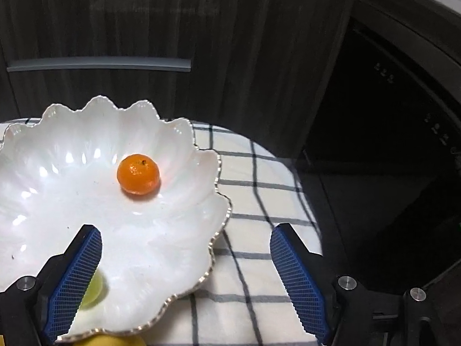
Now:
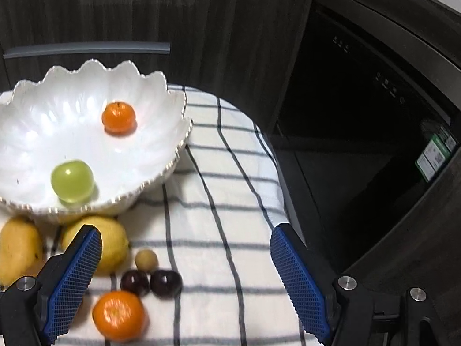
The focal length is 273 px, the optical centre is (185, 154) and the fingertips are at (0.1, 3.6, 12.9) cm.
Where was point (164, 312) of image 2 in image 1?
out of view
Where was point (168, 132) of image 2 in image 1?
[197, 204]
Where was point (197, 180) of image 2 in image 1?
[230, 264]
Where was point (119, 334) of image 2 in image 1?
out of view
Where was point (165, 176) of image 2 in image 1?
[200, 284]
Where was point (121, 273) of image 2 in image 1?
out of view
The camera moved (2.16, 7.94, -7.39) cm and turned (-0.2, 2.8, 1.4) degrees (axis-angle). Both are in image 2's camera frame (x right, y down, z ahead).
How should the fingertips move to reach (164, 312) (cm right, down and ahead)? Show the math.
In image 1: out of view, so can't triangulate
Depth by eye ≈ 22.0 cm
Right of the camera ≈ -1.9 cm
Down from the camera ≈ 14.5 cm
Offset = (right, down, depth) − fingertips = (-1.9, 14.5, 22.0) − (0.1, 3.6, 12.9) = (-2.0, 10.9, 9.1) cm
Between the fingers? no
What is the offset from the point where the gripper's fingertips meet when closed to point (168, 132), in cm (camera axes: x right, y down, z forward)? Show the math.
In image 1: (197, 204)
Lens distortion: small
Corrected for the turn = (197, 204) rotated by (0.2, -2.8, -1.4) degrees = (185, 203)
Parallax in y = 203 − 132 = 71 px
Pixels from centre = 203 − 154 = 49 px
Depth = (focal length × move down − pixels from centre × move ahead) ÷ parallax = (273 × 7.94 − 49 × (-7.39)) ÷ 71 = (2167.62 − (-362.11)) ÷ 71 = 2529.73 ÷ 71 = 35.6 cm
Right of the camera = (x − centre x) × depth ÷ focal length = (168 − 185) × 35.6 ÷ 273 = -2.2 cm
Down from the camera = (y − centre y) × depth ÷ focal length = (132 − 154) × 35.6 ÷ 273 = -2.9 cm
Offset = (right, down, depth) − fingertips = (-2.2, -2.9, 35.6) − (0.1, 3.6, 12.9) = (-2.3, -6.5, 22.7) cm
Between the fingers? no
